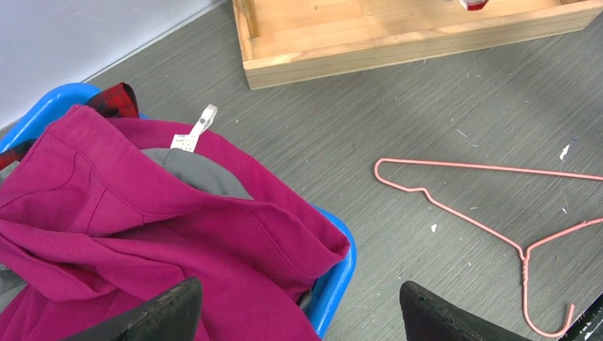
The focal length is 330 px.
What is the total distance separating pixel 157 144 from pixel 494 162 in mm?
421

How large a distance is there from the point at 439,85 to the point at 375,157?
0.141m

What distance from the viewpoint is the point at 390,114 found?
45.3 cm

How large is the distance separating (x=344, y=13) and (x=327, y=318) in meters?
0.438

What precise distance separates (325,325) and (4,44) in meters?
0.561

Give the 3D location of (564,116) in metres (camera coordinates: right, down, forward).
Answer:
(0.368, -0.076, 0.446)

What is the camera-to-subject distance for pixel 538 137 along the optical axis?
0.443 meters

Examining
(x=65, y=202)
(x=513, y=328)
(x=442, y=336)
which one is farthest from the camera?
(x=513, y=328)

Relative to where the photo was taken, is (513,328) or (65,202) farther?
(513,328)

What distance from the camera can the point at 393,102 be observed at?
17.93 inches

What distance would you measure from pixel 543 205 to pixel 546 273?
0.088m

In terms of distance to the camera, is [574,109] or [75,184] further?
[574,109]

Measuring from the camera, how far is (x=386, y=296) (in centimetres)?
41.3

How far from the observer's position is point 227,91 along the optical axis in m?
0.475

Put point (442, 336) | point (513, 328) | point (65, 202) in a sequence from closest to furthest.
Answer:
point (442, 336) < point (65, 202) < point (513, 328)

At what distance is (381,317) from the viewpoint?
41.0cm

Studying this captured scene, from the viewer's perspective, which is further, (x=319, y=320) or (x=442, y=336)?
(x=319, y=320)

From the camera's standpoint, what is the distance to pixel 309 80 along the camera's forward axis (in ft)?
1.530

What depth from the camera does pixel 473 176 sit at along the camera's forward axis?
0.436 m

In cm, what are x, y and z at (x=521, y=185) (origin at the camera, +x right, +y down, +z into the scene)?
(29.8, 2.0, 43.2)

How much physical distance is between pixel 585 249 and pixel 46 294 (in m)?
0.596

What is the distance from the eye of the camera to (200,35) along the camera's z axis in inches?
19.56

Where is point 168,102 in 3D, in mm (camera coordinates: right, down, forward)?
(-196, -100, 481)
